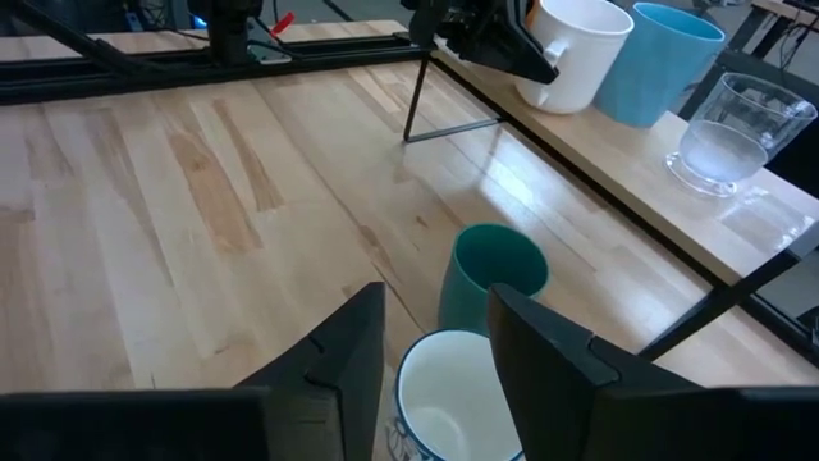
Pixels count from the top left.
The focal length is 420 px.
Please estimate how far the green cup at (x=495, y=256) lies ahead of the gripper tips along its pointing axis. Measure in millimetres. 241 millimetres
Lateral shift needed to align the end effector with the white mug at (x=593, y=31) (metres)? Right: 0.149 metres
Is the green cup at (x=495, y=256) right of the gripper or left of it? Right
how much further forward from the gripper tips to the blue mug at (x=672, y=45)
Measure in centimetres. 31.0 centimetres
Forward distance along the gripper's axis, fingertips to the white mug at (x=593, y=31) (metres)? 0.298 metres
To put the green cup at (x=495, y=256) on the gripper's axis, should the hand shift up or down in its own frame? Down
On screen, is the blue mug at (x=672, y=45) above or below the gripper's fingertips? Above
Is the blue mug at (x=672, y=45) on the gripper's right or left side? Right
